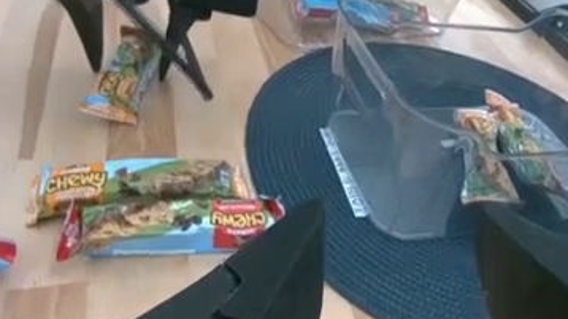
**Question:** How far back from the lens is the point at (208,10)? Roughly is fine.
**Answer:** 40cm

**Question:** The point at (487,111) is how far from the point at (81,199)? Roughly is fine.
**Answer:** 34cm

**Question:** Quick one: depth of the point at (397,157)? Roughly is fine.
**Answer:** 32cm

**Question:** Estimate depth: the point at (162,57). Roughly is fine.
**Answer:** 44cm

